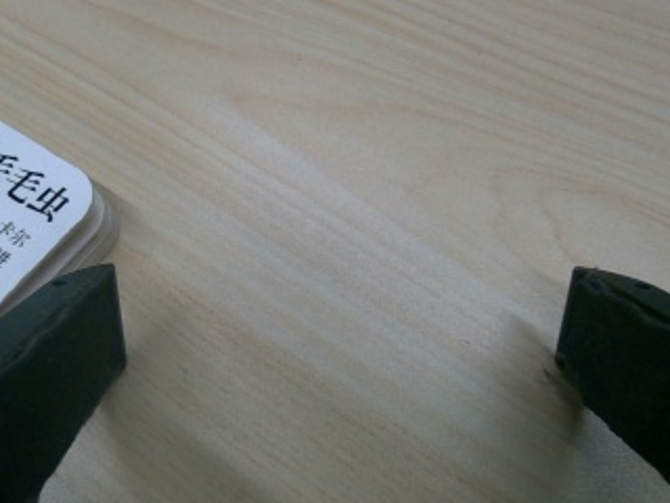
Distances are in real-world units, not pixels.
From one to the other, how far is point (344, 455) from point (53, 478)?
5.7cm

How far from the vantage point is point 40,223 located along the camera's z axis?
88 millimetres

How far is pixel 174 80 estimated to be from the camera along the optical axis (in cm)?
13.3

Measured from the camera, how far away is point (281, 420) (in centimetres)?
9.2

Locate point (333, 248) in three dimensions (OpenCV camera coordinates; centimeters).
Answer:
(-0.1, -0.1, 11.1)

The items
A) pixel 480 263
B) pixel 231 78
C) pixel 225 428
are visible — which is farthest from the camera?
pixel 231 78

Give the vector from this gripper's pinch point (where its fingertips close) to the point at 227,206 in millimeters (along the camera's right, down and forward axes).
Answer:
(-27, -18, 2)

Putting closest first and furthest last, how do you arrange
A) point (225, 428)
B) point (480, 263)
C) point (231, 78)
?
point (225, 428) → point (480, 263) → point (231, 78)

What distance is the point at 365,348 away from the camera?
100mm

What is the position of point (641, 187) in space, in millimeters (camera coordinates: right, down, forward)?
(80, -17, 126)

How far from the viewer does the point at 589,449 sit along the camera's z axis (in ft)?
0.310

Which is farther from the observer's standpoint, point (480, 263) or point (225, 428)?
point (480, 263)

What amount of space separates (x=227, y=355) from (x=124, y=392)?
0.023 metres

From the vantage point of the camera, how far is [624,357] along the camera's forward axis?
0.074m

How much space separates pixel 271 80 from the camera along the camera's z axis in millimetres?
136

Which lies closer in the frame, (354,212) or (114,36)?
(354,212)

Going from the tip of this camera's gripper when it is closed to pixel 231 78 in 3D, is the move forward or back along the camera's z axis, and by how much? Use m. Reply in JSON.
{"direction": "forward", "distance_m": 0.022}

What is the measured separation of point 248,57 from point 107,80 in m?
0.043

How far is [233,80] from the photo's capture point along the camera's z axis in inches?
5.30

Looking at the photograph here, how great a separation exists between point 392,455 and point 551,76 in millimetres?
120

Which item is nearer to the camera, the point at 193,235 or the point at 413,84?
the point at 193,235

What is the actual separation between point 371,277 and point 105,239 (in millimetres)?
63

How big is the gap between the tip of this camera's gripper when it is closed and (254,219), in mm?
24

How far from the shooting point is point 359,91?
0.445ft

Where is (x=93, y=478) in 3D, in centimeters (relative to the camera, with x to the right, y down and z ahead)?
(-4.7, 4.4, 8.4)

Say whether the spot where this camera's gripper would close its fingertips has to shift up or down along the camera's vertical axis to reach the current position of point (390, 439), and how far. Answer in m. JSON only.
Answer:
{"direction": "down", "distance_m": 0.031}
